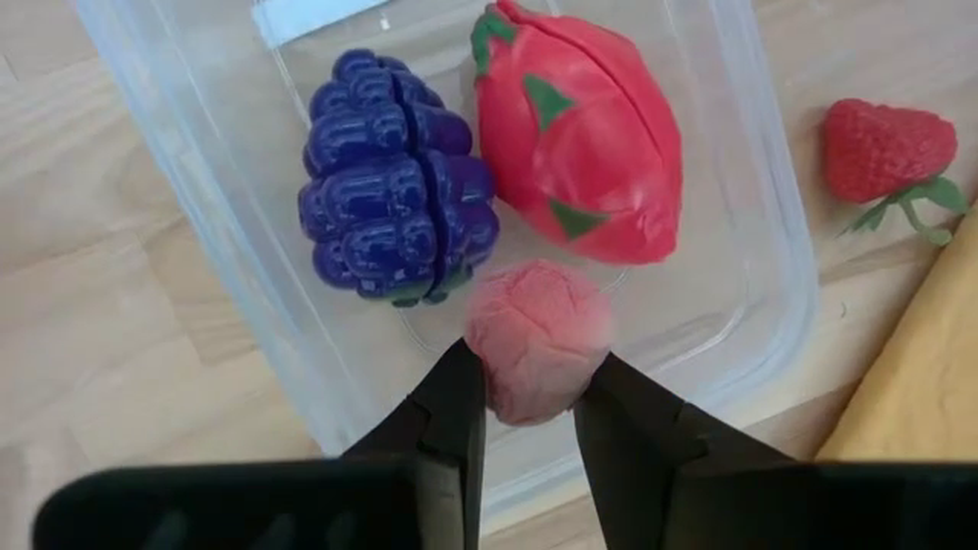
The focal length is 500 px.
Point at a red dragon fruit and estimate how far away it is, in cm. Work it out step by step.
Location: (581, 130)
Edges: (481, 139), (676, 125)
Apparent size = sqrt((676 - 481)^2 + (139 - 125)^2) = 196 px
Real size: about 4.6 cm
Depth = focal length * real size / apparent size = 500 * 4.6 / 196 = 11.7 cm
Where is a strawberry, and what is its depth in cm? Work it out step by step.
Location: (877, 153)
Edges: (887, 210), (903, 107)
Apparent size = sqrt((903 - 887)^2 + (210 - 107)^2) = 104 px
Real size: about 3.2 cm
Depth = focal length * real size / apparent size = 500 * 3.2 / 104 = 15.4 cm
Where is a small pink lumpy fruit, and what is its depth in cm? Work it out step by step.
Location: (532, 330)
Edges: (516, 267), (569, 407)
Apparent size = sqrt((569 - 516)^2 + (407 - 267)^2) = 150 px
Real size: about 2.7 cm
Depth = focal length * real size / apparent size = 500 * 2.7 / 150 = 9.0 cm
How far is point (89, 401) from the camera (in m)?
0.150
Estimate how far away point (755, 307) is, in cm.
17.5
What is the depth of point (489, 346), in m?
0.089
